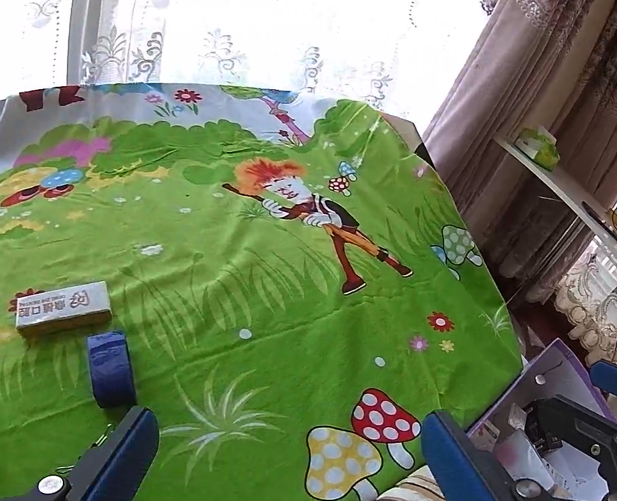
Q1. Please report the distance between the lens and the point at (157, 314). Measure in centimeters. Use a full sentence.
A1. The distance from the camera to the point at (157, 314) is 26.9 centimeters.

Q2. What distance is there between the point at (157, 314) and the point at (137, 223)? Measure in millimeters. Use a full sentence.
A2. Going straight from the point at (157, 314) to the point at (137, 223) covers 123 millimeters.

